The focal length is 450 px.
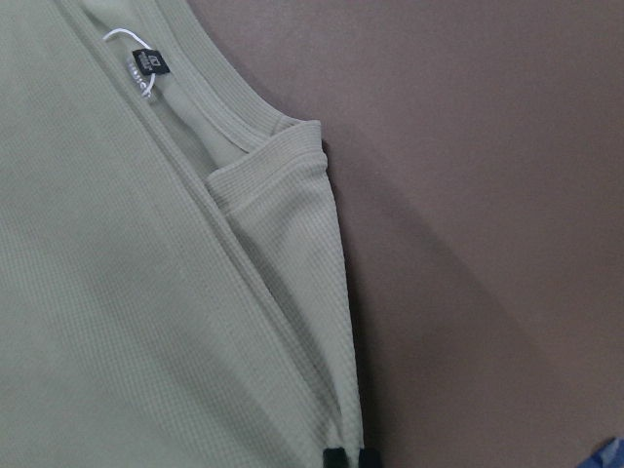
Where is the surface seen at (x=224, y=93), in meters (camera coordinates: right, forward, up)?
(-0.044, 0.226, 0.070)

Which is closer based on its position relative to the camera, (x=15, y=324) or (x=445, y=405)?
(x=445, y=405)

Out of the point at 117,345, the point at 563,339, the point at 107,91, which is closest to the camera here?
the point at 563,339

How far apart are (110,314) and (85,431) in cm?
5.4

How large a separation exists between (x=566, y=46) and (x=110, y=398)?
0.864ft

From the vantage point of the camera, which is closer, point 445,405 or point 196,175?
point 445,405

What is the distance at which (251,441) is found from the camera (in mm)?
184

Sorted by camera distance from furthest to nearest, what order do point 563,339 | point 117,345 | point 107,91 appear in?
point 107,91 → point 117,345 → point 563,339

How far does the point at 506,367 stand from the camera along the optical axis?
192 millimetres

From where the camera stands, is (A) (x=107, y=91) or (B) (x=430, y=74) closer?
(B) (x=430, y=74)

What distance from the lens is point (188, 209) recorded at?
21.7 centimetres

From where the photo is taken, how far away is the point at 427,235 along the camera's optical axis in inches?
8.04

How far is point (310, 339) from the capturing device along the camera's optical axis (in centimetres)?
19.4

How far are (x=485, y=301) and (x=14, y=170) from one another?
248 millimetres

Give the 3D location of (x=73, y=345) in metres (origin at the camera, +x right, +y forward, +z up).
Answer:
(-0.114, 0.214, -0.054)

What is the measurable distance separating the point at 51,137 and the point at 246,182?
0.113 meters

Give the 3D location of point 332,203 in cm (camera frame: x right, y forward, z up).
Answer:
(0.9, 20.7, 1.3)

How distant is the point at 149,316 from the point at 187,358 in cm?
2.9

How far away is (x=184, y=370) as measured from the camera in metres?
0.201

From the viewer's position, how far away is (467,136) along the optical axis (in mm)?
207

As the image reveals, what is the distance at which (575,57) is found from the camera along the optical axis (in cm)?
20.4

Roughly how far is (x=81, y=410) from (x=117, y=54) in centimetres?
18.1

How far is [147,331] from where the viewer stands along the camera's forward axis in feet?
0.693
